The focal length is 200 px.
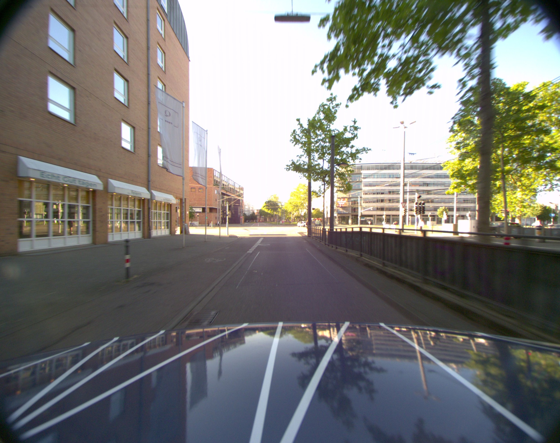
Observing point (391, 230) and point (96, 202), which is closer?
point (96, 202)

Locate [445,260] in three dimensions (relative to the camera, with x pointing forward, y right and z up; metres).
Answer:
(3.03, 2.54, -0.56)

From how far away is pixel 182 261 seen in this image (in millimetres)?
7972

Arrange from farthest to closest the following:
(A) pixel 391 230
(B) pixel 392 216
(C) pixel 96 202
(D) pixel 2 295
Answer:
(B) pixel 392 216 → (A) pixel 391 230 → (C) pixel 96 202 → (D) pixel 2 295

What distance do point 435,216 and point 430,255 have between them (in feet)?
317

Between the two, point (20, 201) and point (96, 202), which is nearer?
point (20, 201)

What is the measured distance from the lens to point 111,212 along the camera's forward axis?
11.8 m

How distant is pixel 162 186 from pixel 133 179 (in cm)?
357

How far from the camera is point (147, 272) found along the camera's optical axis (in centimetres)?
622

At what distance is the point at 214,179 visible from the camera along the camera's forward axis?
228 ft

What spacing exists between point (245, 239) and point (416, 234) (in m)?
18.0

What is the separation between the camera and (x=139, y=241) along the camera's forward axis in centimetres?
1341

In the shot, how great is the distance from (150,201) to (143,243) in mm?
4095

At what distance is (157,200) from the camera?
1540cm

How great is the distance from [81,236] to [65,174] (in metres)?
3.47

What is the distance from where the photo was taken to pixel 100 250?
9650 millimetres

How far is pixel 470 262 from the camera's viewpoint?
8.52 ft

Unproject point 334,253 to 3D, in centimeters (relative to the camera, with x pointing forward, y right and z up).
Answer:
(895, 242, -136)

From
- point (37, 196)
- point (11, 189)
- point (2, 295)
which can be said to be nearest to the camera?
point (2, 295)

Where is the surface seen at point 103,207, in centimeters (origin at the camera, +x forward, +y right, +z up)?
(1102, -995, 88)

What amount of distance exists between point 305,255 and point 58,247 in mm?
11417

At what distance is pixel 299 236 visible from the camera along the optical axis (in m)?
20.4

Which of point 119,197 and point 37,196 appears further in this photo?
point 119,197
